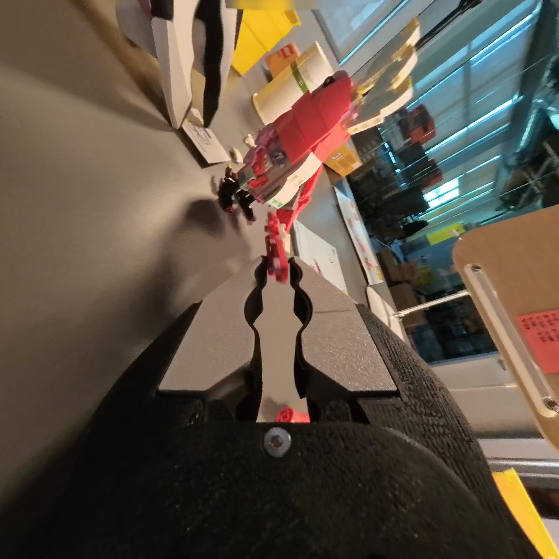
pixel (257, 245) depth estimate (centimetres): 23.0
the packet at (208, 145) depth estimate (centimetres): 22.7
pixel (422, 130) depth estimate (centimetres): 341.5
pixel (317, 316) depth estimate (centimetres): 8.9
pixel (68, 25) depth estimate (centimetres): 15.7
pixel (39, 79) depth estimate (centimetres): 13.0
